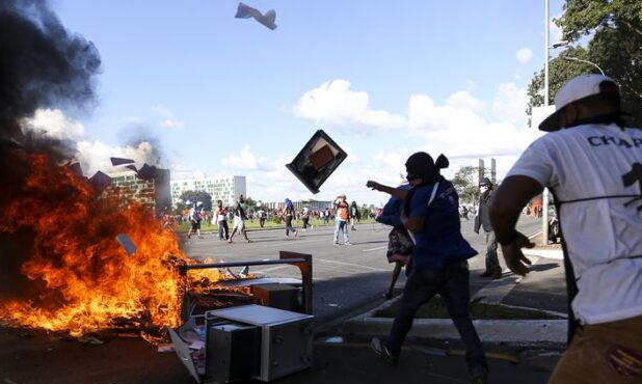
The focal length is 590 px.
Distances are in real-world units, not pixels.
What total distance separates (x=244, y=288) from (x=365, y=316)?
1779 millimetres

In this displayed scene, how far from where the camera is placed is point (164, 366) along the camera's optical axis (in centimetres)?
513

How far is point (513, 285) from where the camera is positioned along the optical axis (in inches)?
399

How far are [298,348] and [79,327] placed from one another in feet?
9.35

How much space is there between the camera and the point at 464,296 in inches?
182

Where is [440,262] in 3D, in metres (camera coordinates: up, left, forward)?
(-0.55, -0.92, 4.65)

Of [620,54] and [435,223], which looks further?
[620,54]

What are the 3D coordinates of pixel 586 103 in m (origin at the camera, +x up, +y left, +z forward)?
(0.34, -1.03, 2.41)

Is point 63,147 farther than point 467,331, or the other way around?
point 63,147

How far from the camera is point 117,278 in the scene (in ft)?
21.5

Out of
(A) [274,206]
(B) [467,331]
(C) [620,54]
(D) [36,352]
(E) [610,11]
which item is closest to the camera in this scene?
(B) [467,331]

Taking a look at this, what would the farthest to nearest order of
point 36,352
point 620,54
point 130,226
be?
point 620,54 > point 130,226 > point 36,352

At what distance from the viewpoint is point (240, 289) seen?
6.14 m

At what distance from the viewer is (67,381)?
4730mm

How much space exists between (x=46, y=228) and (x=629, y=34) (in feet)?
74.5

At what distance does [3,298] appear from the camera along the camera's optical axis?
677 cm

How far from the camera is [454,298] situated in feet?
15.2

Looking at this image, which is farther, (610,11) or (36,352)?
(610,11)

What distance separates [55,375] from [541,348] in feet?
14.8

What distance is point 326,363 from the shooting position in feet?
17.4

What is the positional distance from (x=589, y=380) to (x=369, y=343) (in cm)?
432

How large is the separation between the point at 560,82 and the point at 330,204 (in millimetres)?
31963

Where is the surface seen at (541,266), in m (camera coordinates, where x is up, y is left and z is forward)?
(-1.57, -4.59, 12.68)
